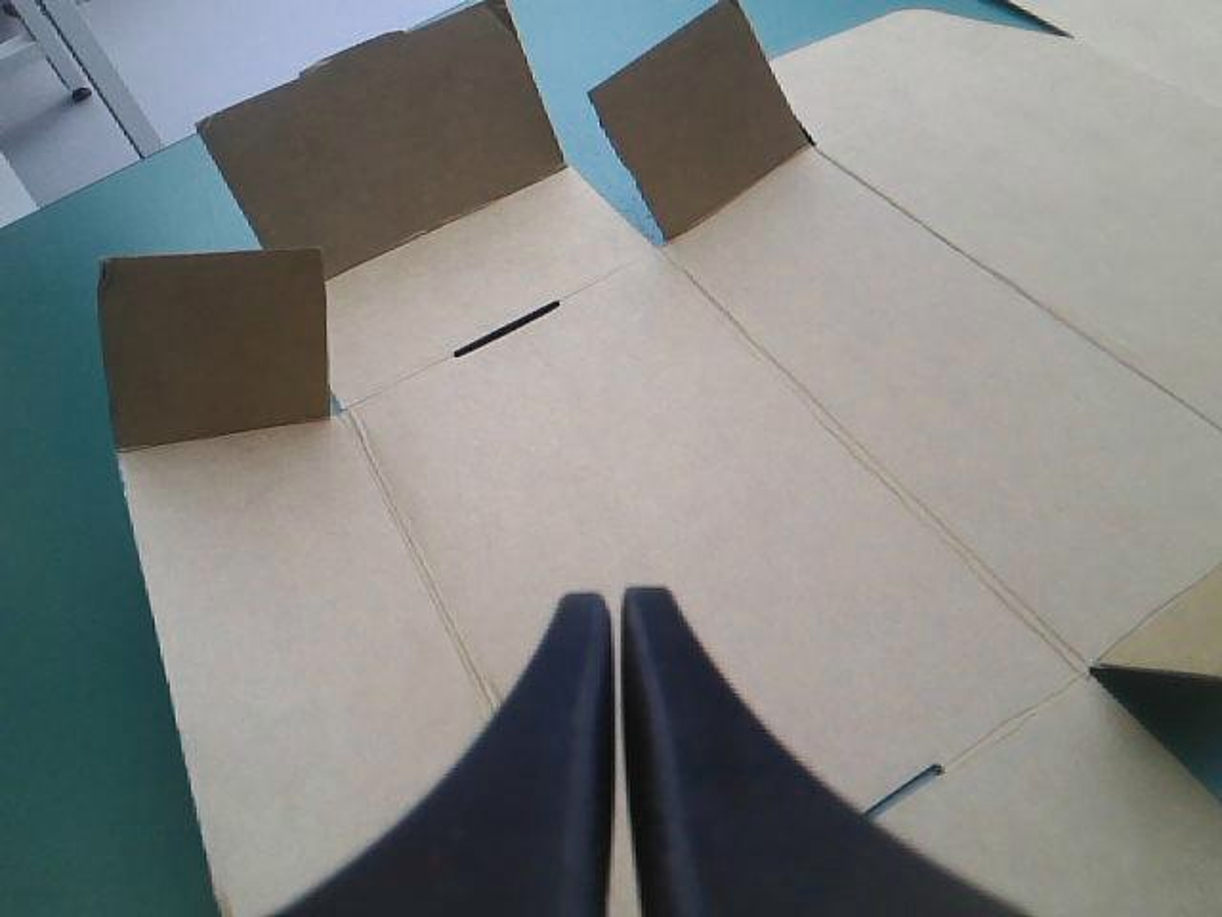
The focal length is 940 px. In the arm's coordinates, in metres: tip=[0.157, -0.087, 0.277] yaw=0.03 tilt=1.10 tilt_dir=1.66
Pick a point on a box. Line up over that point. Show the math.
Box: at (764, 461)
Where the gripper would land: below the image
Gap right in the image ≈ 0.041 m
Gap up in the image ≈ 0.194 m
Image right, in the arm's axes = (cos(yaw), sin(yaw)) = (cos(0.03), sin(0.03)) = (1.000, 0.030)
Image up, in the arm's axes = (-sin(yaw), cos(yaw)) = (-0.030, 1.000)
Move = gap right × image right + gap up × image up = 0.041 × (1.000, 0.030) + 0.194 × (-0.030, 1.000) = (0.035, 0.195) m
Target = tip + move = (0.157, -0.087) + (0.035, 0.195) = (0.192, 0.108) m
Distance to move = √(0.035² + 0.195²) = 0.198 m
Lined up before the move (within 0.02 m)? 0.198 ≥ 0.02, so no
